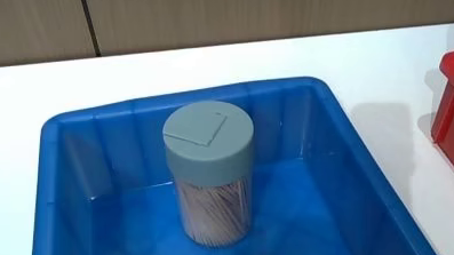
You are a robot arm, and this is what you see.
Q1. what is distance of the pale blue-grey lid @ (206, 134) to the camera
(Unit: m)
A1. approximately 0.236 meters

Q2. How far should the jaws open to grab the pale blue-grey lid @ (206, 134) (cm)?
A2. approximately 4.4 centimeters

